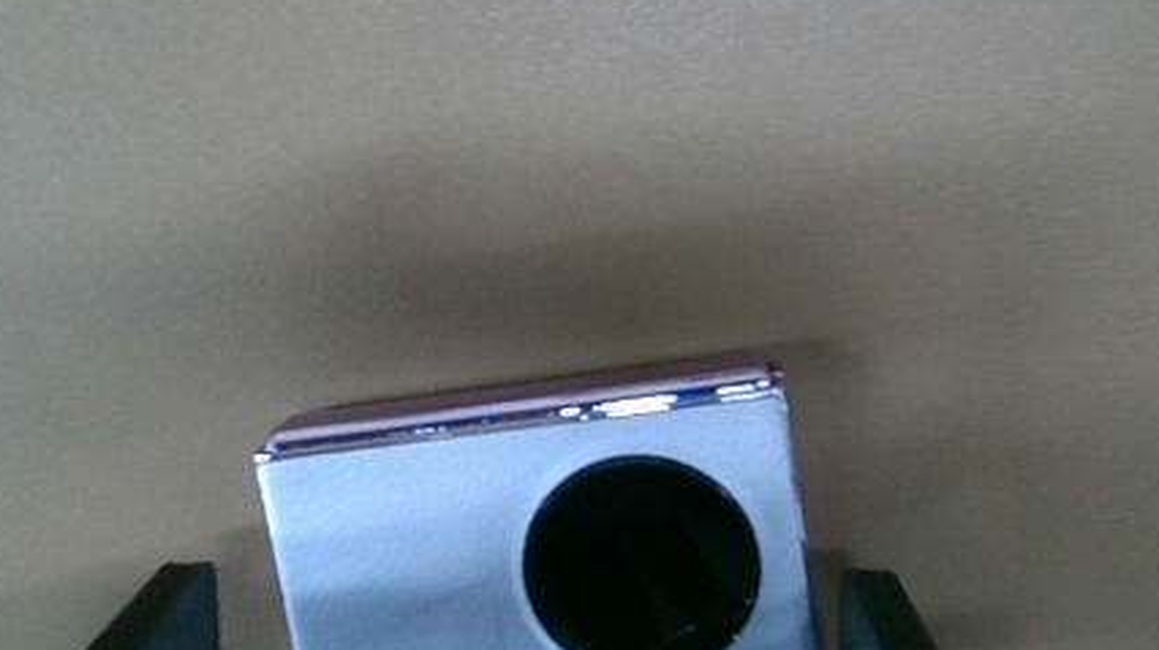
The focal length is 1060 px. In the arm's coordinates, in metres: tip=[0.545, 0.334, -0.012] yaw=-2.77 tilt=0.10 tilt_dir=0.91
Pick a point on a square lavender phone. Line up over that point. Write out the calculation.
Square lavender phone: pixel (550, 602)
Spot straight below the gripper: (532, 592)
Offset right in the picture ≈ 0.006 m
Offset up in the picture ≈ 0.010 m
Picture right, in the arm's axes = (cos(yaw), sin(yaw)) = (cos(-2.77), sin(-2.77)) = (-0.932, -0.363)
Picture up, in the arm's axes = (-sin(yaw), cos(yaw)) = (0.363, -0.932)
Move = offset right × picture right + offset up × picture up = 0.006 × (-0.932, -0.363) + 0.010 × (0.363, -0.932) = (-0.002, -0.011) m
New position = tip + move = (0.545, 0.334) + (-0.002, -0.011) = (0.543, 0.323) m
Length of the move = √((-0.002)² + (-0.011)²) = 0.011 m
Already lined up (within 0.02 m)? 0.011 < 0.02, so yes
